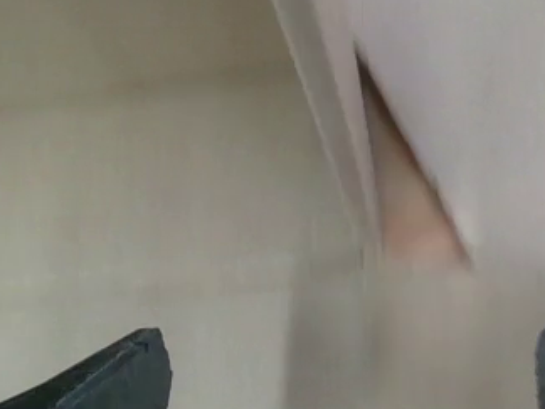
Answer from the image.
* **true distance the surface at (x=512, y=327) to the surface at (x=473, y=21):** 3.6 in
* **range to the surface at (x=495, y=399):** 7.5 in
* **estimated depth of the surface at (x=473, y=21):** 8.3 in
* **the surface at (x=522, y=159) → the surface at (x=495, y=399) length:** 2.7 in
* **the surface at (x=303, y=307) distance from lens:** 8.1 in
